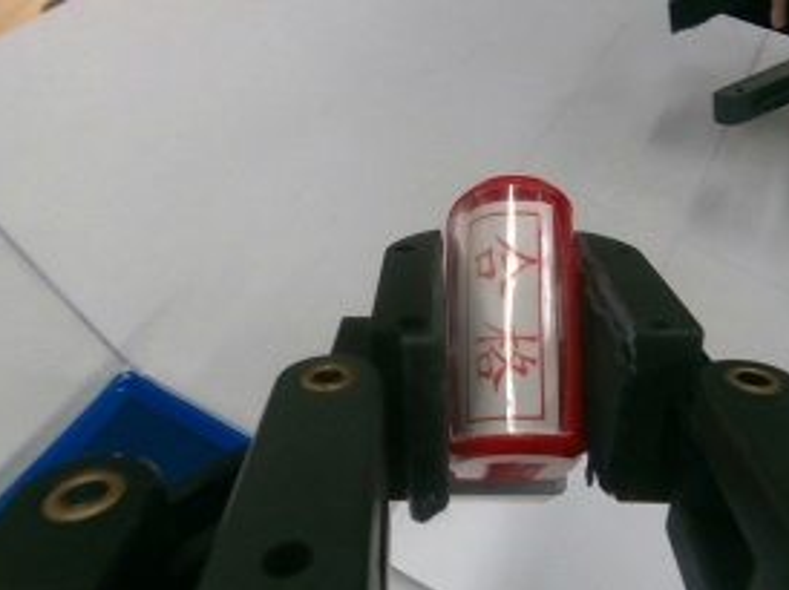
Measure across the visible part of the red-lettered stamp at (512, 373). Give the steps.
Real span ≈ 5.2 cm
Endpoints: (512, 177), (512, 482)
Apparent span = 482 − 177 = 305 px
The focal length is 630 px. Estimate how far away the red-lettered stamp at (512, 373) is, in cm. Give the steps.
Distance from the camera = focal length × real span ÷ apparent span = 630 × 5.2 ÷ 305 = 10.7 cm
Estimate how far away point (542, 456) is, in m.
0.10
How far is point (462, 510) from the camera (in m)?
0.23
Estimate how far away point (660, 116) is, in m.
0.39
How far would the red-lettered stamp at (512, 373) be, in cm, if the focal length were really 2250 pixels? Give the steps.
Distance from the camera = focal length × real span ÷ apparent span = 2250 × 5.2 ÷ 305 = 38.4 cm
